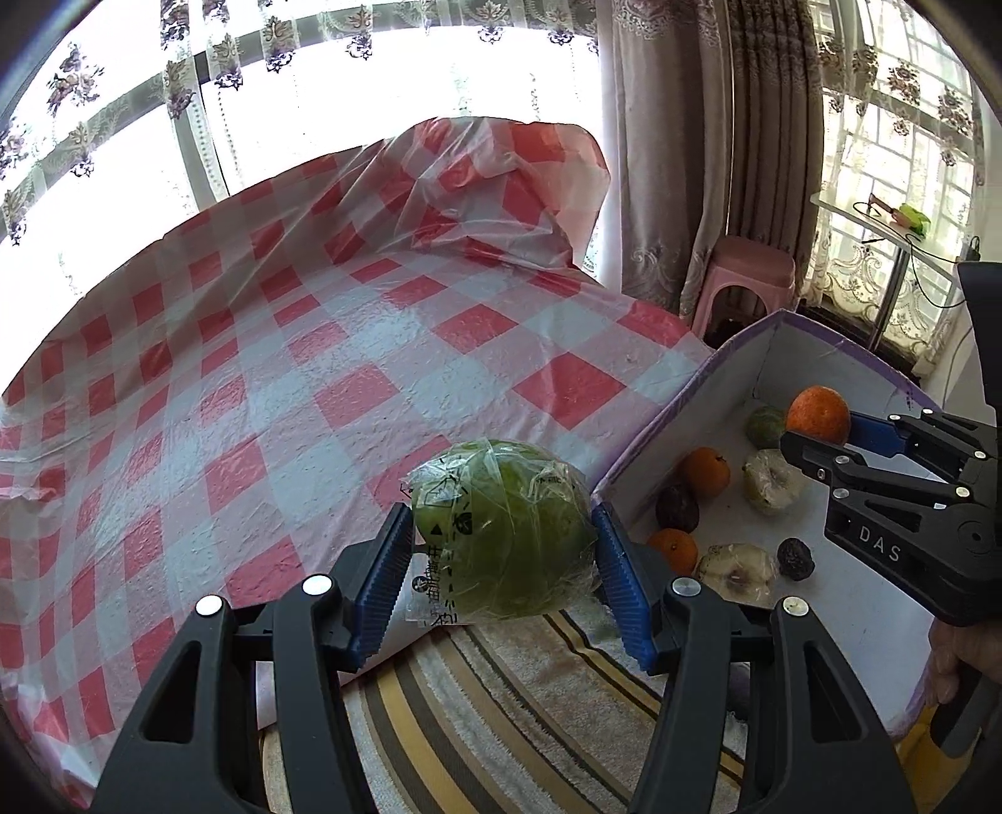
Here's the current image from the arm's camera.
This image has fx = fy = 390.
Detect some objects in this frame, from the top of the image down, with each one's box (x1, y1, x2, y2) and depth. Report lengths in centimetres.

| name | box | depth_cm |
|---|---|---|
| pink plastic stool | [692, 235, 795, 339] | 84.8 |
| dark purple fruit | [656, 482, 700, 533] | 27.0 |
| dark purple fruit | [777, 537, 815, 582] | 21.8 |
| plastic-wrapped pear | [694, 544, 778, 609] | 21.2 |

